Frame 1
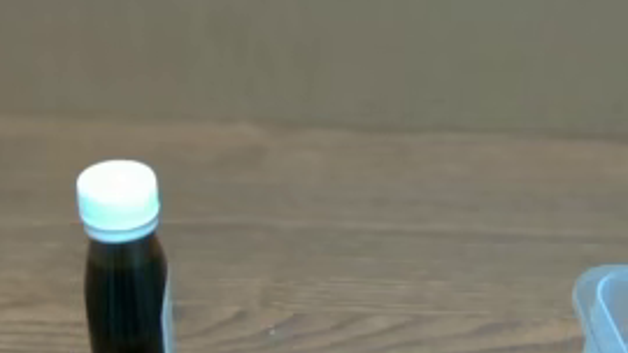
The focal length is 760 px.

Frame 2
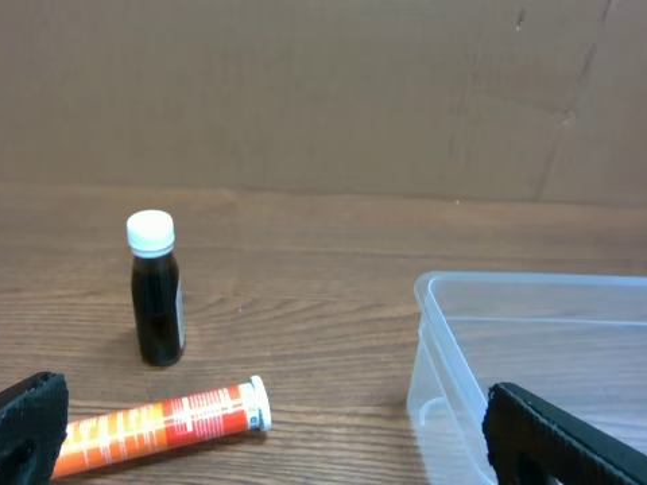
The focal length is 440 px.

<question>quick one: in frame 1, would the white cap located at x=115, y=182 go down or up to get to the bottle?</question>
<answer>down</answer>
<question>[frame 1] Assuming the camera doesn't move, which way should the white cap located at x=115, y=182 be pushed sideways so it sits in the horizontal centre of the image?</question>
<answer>right</answer>
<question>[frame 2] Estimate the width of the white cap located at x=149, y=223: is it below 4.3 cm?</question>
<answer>yes</answer>
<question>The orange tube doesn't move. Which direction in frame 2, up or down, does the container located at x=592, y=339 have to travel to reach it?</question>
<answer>down</answer>
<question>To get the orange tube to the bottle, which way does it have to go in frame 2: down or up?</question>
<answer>up</answer>
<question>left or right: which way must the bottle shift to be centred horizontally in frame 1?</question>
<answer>right</answer>
